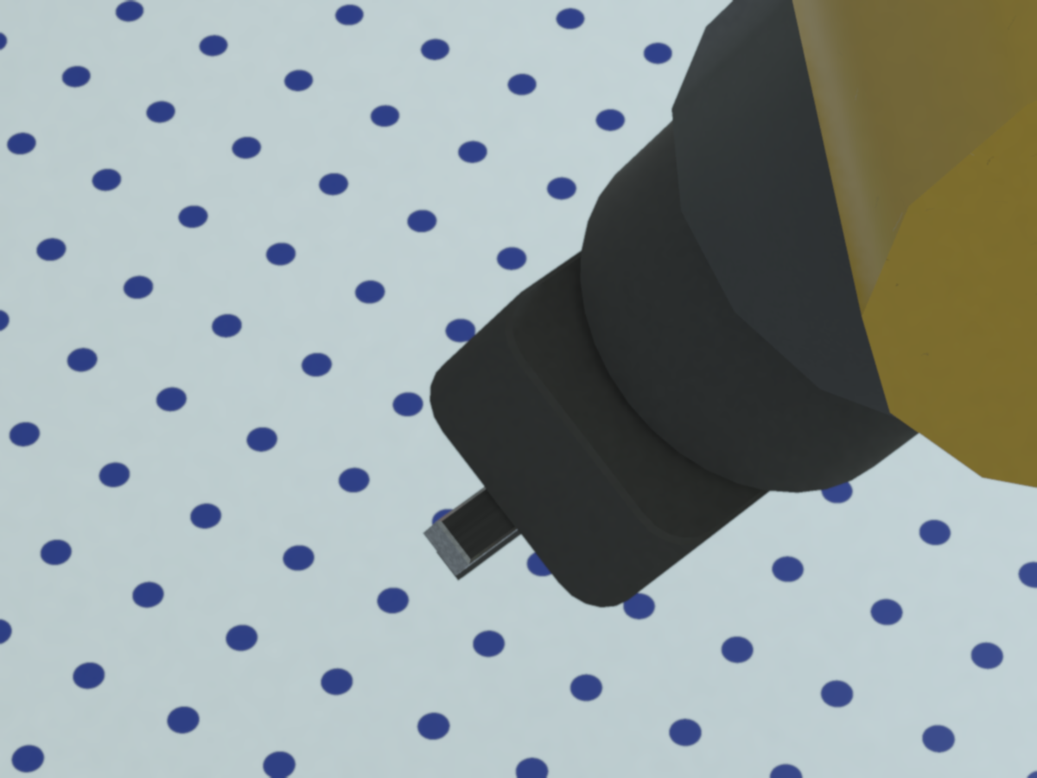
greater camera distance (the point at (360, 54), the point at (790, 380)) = The point at (360, 54)
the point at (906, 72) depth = 0.5 m
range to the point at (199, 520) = 2.2 m
